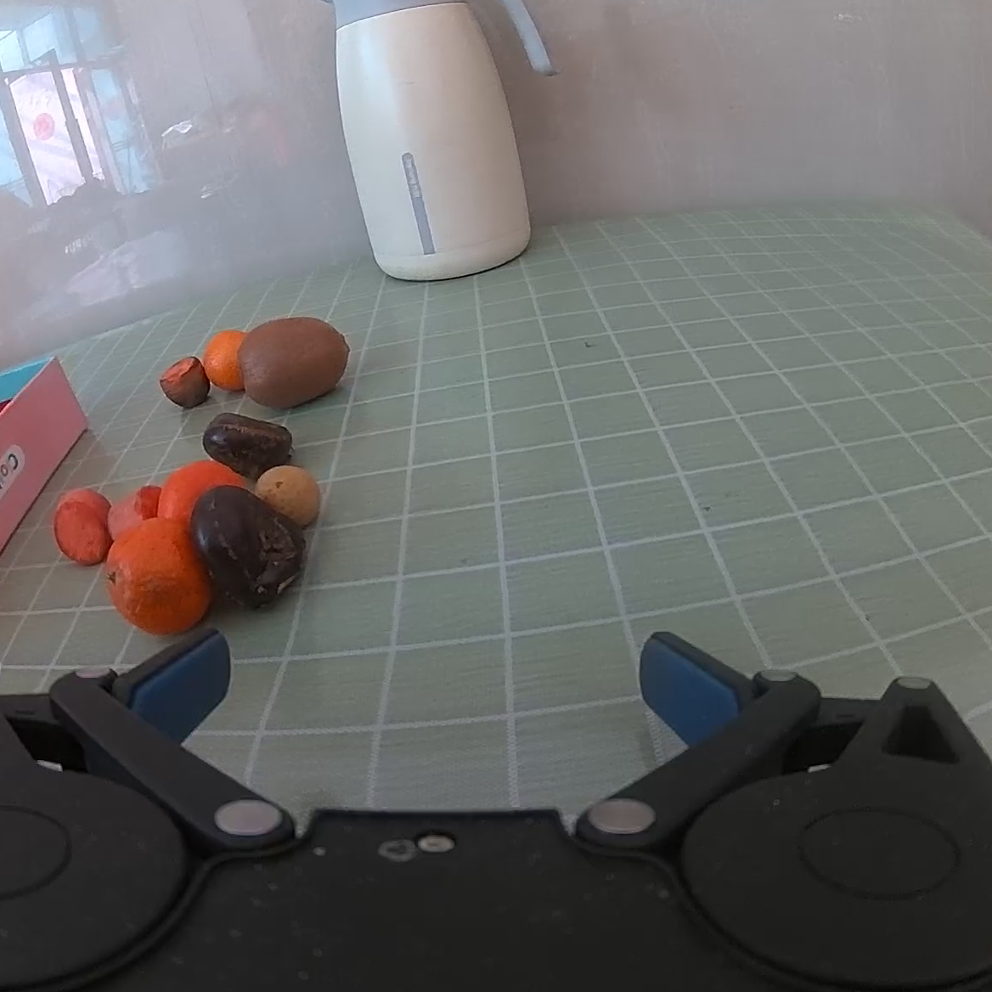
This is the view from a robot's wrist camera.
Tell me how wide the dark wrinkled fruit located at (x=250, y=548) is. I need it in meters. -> 0.043 m
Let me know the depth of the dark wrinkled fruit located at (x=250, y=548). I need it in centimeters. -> 20.9 cm
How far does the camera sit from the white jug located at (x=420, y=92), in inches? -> 15.1 in
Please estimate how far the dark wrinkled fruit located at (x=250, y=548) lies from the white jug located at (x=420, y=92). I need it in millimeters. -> 348 mm
